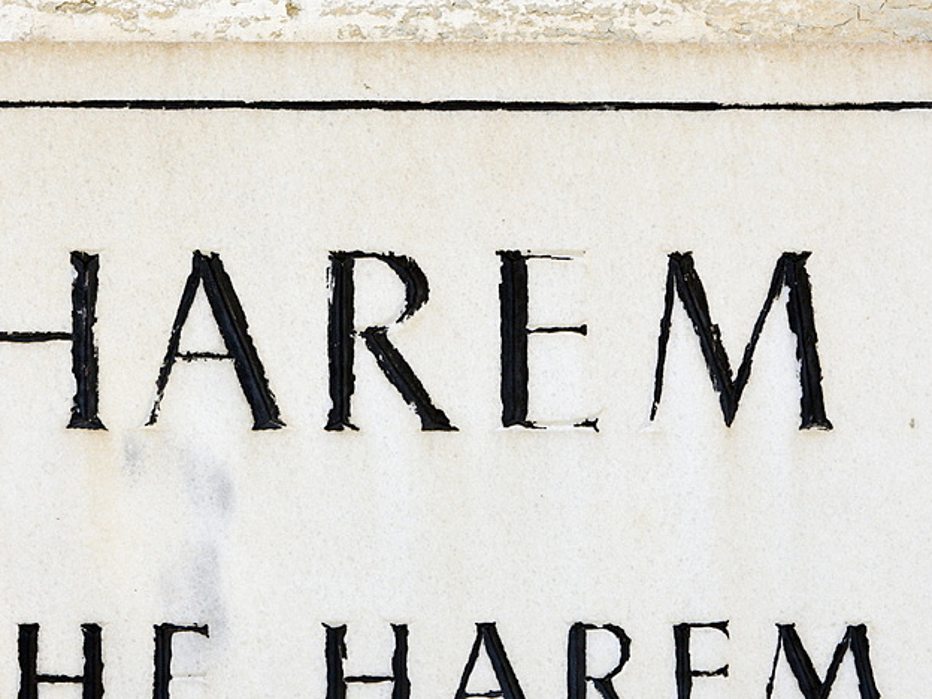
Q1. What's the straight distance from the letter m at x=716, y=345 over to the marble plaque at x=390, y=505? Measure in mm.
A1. 129 mm

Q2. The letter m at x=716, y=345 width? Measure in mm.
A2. 64 mm

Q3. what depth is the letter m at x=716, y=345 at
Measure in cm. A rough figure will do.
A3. 74 cm

